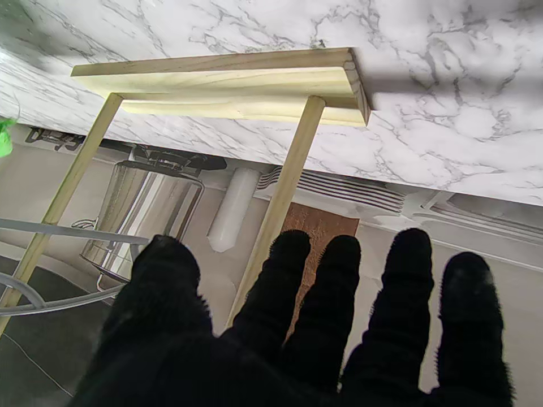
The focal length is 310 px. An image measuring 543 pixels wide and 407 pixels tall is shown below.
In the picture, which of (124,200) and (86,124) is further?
(124,200)

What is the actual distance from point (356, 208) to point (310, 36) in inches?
12.81

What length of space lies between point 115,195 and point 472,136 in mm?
727

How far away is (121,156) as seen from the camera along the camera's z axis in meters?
0.762

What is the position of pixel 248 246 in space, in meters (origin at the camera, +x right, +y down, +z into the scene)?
(-0.040, 0.076, 0.547)

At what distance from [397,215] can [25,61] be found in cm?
54.0

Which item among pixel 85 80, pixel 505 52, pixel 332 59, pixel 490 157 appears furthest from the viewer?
pixel 85 80

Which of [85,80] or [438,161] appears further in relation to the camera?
[85,80]

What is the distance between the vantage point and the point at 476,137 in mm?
258

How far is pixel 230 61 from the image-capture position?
25.3 centimetres

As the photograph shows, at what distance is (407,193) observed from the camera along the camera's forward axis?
457mm

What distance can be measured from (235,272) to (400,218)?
287 millimetres

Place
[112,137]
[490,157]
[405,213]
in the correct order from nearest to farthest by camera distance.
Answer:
1. [490,157]
2. [405,213]
3. [112,137]

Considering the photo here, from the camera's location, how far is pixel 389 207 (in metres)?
0.466

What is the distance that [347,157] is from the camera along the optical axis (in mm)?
404

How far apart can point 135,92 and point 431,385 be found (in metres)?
0.511

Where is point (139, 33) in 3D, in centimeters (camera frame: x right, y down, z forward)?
(-10.8, -14.0, 26.7)

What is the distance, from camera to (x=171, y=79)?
0.990 feet

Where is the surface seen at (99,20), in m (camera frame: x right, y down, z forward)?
(-0.140, -0.149, 0.268)

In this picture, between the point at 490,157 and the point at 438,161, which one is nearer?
the point at 490,157

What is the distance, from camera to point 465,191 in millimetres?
393

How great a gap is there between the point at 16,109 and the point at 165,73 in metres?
0.649

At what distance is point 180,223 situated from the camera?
0.625 meters
